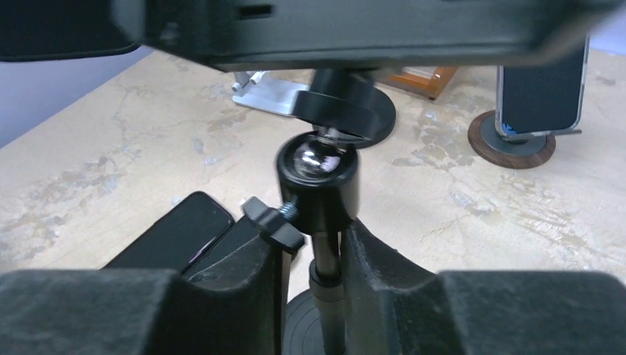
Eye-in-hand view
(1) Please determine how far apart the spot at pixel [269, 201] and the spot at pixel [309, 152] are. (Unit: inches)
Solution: 10.8
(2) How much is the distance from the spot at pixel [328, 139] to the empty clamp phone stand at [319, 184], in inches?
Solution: 0.6
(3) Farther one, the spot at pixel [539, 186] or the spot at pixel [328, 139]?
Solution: spot at pixel [539, 186]
